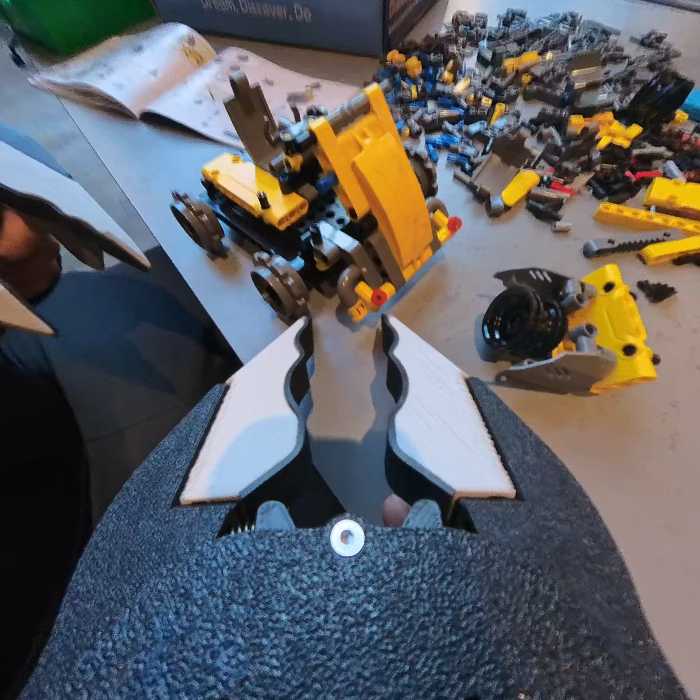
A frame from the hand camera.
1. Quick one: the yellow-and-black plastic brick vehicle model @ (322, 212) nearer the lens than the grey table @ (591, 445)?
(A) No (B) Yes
(A)
